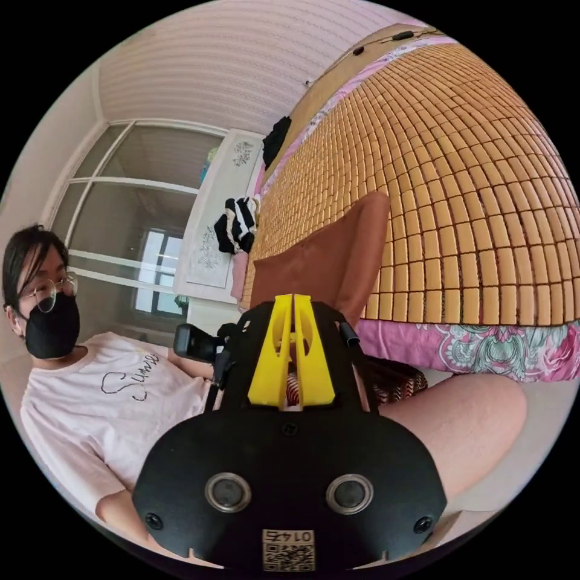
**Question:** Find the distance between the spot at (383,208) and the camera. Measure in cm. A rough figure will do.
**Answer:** 24

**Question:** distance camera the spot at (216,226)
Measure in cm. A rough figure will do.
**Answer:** 114

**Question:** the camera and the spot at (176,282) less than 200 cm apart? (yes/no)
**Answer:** yes

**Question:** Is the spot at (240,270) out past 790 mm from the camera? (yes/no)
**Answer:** yes

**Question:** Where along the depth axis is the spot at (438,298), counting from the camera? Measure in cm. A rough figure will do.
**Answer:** 17

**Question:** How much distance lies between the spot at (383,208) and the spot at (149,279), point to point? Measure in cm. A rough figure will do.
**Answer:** 192

